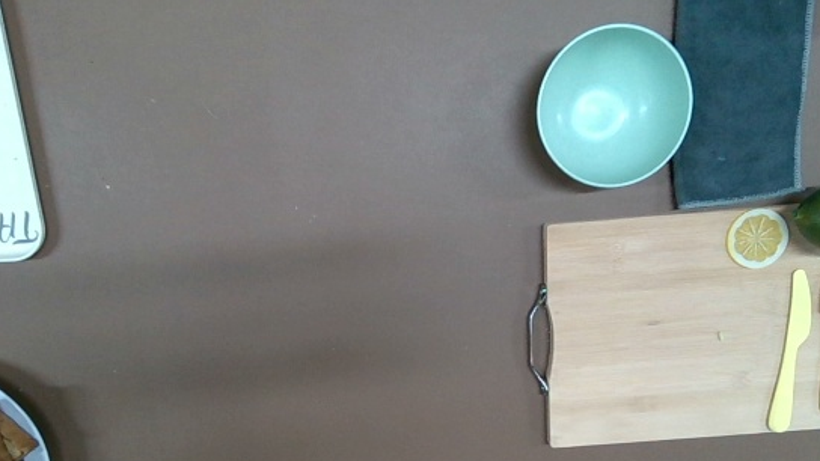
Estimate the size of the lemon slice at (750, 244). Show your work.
Physical size ≈ 5.9 cm
Edges: (734, 261), (780, 215)
Apparent size = sqrt((780 - 734)^2 + (261 - 215)^2) = 65 px
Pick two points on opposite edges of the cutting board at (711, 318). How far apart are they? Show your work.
Physical size ≈ 23.6 cm
Edges: (704, 212), (719, 435)
Apparent size = sqrt((719 - 704)^2 + (435 - 212)^2) = 224 px
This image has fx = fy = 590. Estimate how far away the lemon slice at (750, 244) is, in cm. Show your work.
Distance from the camera = focal length * physical size / apparent size = 590 * 5.9 / 65 = 53.6 cm
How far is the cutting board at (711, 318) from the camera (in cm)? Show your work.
Distance from the camera = focal length * physical size / apparent size = 590 * 23.6 / 224 = 62.2 cm
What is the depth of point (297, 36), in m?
0.53
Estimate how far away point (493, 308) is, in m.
0.59
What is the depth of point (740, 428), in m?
0.61
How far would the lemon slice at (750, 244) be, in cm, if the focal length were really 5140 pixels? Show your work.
Distance from the camera = focal length * physical size / apparent size = 5140 * 5.9 / 65 = 466.6 cm
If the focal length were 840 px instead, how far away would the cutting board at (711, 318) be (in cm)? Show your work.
Distance from the camera = focal length * physical size / apparent size = 840 * 23.6 / 224 = 88.5 cm
